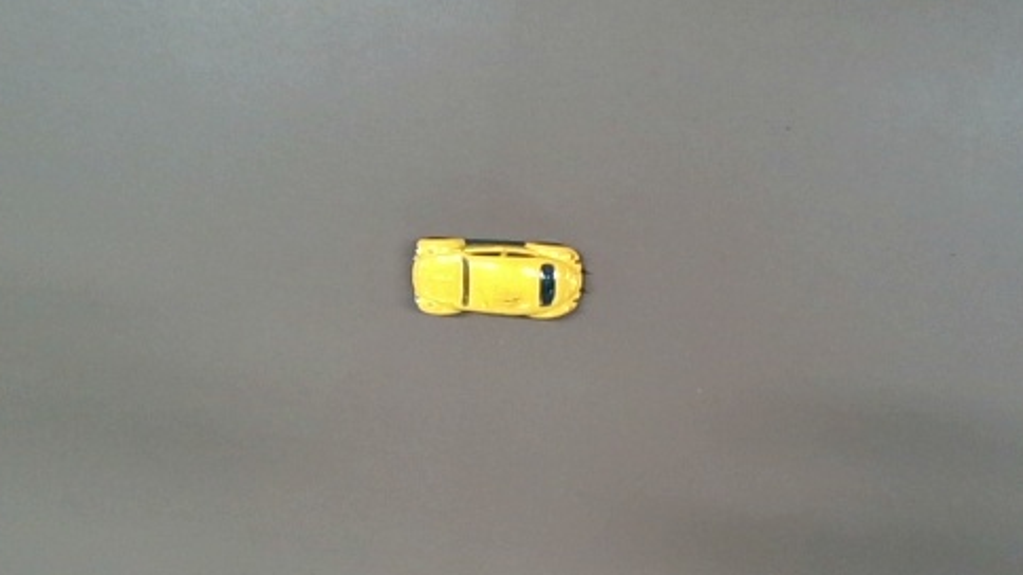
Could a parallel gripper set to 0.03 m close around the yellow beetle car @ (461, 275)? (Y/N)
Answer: N.
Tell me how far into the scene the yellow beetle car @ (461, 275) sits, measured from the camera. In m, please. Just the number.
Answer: 0.497
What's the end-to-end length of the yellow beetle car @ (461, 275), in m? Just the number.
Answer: 0.104
